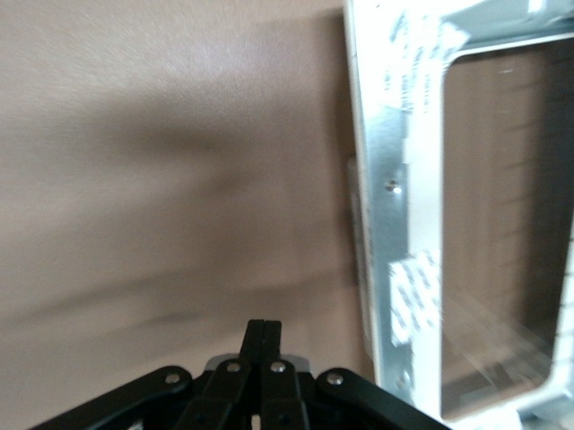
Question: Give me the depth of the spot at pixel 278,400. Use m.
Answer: 0.084 m

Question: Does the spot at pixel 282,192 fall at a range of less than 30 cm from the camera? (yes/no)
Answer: yes

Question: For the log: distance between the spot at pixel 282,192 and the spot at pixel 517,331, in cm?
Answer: 22.8 cm

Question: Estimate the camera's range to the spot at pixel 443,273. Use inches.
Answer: 9.1 in

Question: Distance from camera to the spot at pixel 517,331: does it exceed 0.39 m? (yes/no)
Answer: no

